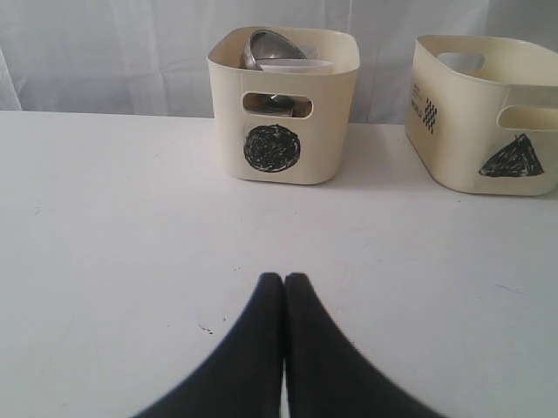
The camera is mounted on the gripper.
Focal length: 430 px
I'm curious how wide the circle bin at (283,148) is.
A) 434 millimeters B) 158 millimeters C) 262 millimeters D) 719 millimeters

B

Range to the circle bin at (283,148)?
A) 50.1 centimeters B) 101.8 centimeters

A

